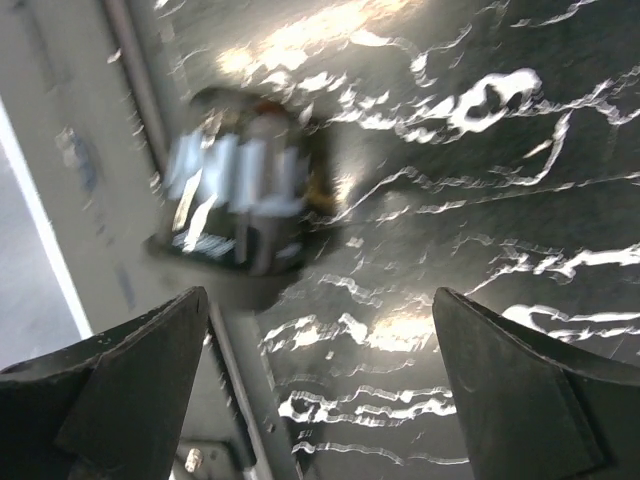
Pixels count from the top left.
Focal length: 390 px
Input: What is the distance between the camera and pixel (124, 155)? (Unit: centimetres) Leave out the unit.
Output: 28.1
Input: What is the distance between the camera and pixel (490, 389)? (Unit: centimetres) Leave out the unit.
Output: 9.9
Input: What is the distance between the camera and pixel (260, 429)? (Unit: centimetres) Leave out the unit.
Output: 32.2
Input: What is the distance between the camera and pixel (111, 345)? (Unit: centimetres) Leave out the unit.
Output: 9.0
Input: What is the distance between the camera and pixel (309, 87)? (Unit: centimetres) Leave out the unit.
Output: 23.2
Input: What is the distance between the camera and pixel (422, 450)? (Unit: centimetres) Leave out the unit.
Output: 27.9
